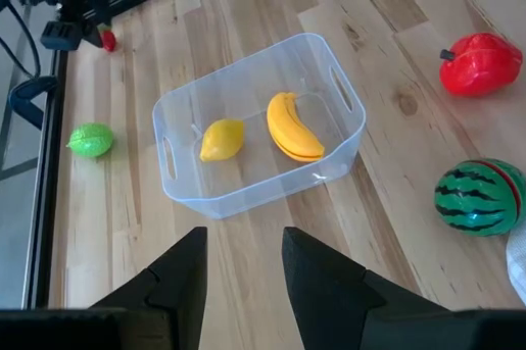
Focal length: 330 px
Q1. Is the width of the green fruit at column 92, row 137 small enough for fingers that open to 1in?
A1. No.

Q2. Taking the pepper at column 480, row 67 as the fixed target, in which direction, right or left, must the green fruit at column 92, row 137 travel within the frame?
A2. Right.

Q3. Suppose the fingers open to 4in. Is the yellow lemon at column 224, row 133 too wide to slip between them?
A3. No.

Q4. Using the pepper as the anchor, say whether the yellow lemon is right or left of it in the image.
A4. Left.

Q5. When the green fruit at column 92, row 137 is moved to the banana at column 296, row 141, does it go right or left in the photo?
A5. Right.

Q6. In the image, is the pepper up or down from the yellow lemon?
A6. Up.

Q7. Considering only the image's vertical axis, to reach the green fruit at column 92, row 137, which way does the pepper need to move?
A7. Down.

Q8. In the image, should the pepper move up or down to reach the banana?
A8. Down.

